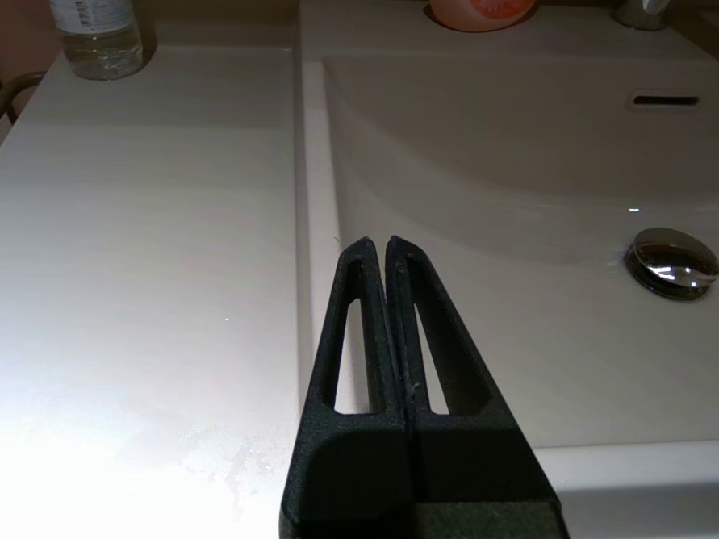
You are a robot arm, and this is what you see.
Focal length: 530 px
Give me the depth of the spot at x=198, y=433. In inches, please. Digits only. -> 10.0
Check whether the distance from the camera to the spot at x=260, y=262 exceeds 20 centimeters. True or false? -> True.
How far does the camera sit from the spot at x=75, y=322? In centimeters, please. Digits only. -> 29.3
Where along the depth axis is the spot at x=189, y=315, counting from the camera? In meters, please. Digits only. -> 0.302
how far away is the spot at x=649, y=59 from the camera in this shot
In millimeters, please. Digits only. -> 442
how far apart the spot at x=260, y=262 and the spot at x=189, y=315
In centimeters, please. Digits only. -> 5.8
